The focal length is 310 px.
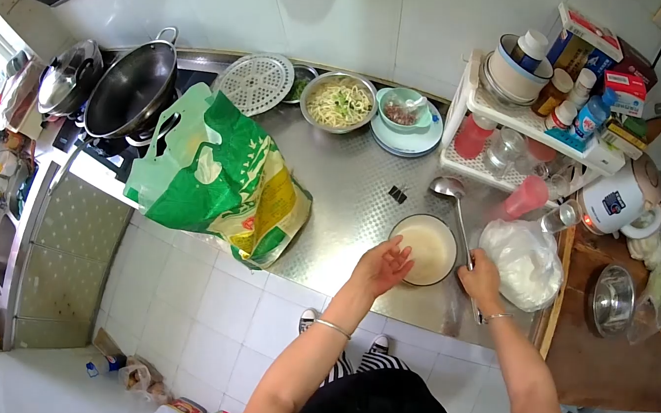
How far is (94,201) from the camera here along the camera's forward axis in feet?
3.768

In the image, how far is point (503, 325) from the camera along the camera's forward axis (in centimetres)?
43.0

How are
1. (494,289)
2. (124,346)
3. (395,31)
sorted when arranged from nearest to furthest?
(494,289), (395,31), (124,346)

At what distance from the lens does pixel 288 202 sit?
1.703 ft

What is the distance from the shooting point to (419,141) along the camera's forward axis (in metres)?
0.713

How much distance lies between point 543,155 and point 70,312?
6.881 ft

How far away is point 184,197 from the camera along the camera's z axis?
0.320 m

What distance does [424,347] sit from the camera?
4.110 ft

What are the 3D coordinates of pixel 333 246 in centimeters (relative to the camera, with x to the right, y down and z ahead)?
(1.4, 16.4, 123.9)

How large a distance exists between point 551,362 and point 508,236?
34.4cm

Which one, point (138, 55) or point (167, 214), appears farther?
point (138, 55)

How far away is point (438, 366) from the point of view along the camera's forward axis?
122.7cm

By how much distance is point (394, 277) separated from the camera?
0.519 meters

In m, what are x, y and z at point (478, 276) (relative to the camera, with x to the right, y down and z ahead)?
(0.291, 0.136, 0.537)

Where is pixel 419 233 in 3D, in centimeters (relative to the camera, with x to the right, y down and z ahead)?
(19.2, 5.8, 63.7)

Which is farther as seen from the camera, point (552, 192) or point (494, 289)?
point (552, 192)

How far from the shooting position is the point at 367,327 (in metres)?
1.321

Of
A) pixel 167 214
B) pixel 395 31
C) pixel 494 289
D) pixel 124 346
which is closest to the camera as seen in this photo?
pixel 167 214

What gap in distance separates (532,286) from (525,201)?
195mm

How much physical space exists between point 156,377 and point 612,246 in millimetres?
1974

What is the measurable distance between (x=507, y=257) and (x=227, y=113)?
57.1 centimetres

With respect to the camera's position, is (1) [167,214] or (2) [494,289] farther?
(2) [494,289]

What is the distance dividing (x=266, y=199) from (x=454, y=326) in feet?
1.833
